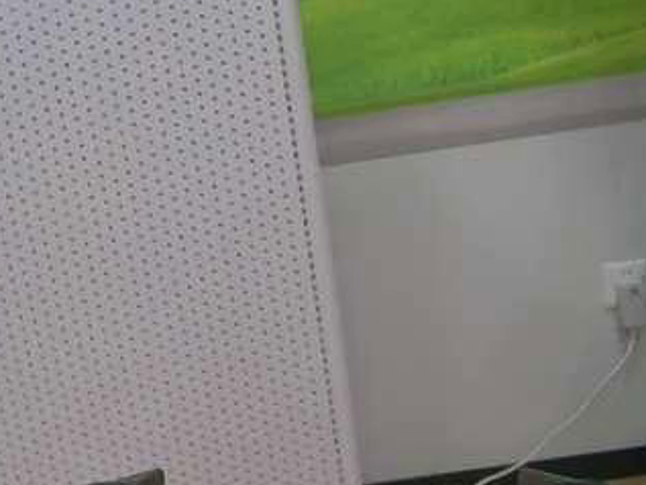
Comparing point (x=33, y=241) and point (x=477, y=327), the more distant object is point (x=477, y=327).
The direct distance between point (x=131, y=276) and point (x=404, y=288) works out to 64.6 centimeters.
Point (x=404, y=288) has a depth from the camera of 151.1 centimeters.
From the lens, point (x=131, y=276) is about 99.9 centimeters away.
Judging by eye, point (x=25, y=235) is 99.0 centimeters from the camera.
Point (x=184, y=408) is at a depth of 102.4 centimeters.
